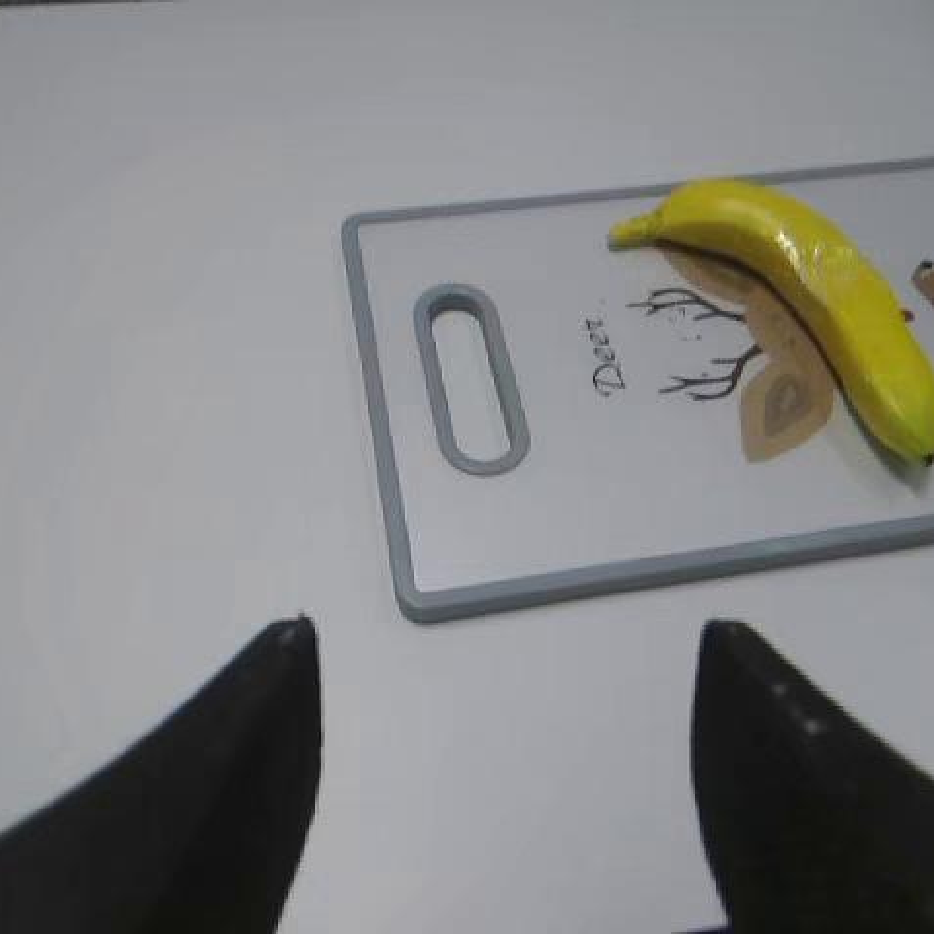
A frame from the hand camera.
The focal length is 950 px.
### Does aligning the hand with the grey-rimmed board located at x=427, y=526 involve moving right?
no

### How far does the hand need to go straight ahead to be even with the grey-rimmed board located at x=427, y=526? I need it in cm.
25.5

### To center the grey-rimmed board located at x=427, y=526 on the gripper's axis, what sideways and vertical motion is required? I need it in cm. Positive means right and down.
[-2.9, 9.9]

